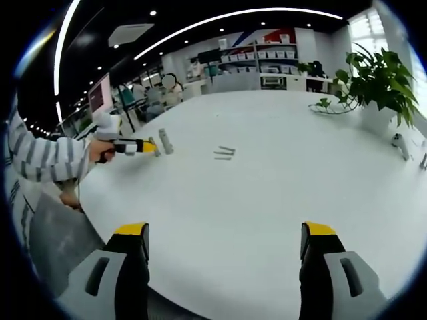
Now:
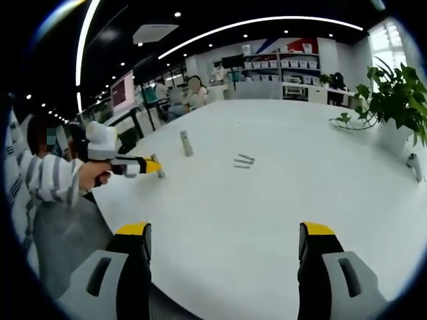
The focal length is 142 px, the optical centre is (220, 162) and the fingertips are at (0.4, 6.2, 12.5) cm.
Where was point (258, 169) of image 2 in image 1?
[239, 160]
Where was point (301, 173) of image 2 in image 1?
[283, 159]
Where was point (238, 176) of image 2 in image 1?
[220, 169]
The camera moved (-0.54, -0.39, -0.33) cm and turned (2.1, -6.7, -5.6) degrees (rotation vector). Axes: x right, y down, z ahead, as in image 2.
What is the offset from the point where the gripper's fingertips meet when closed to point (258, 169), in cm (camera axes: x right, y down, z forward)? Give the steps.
Match in image 1: (239, 160)
Lens distortion: small
Corrected for the turn = (239, 160) rotated by (-2.1, 6.7, 5.6) degrees = (256, 168)
Parallax in x = 256 - 258 = -2 px, too small to triangulate
Depth: about 30.8 cm
Right of the camera: about 8.4 cm
Down from the camera: about 1.5 cm
From the fingertips = (right, down, depth) - fingertips = (8.4, 1.5, 30.8) - (0.4, 6.2, 12.5) = (8.0, -4.7, 18.3) cm
Between the fingers? no
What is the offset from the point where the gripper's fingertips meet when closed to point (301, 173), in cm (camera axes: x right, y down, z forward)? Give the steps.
Match in image 1: (283, 159)
Lens distortion: too large to triangulate
Depth: about 27.0 cm
Right of the camera: about 17.3 cm
Down from the camera: about 2.2 cm
From the fingertips = (right, down, depth) - fingertips = (17.3, 2.2, 27.0) - (0.4, 6.2, 12.5) = (16.9, -4.0, 14.5) cm
Between the fingers? no
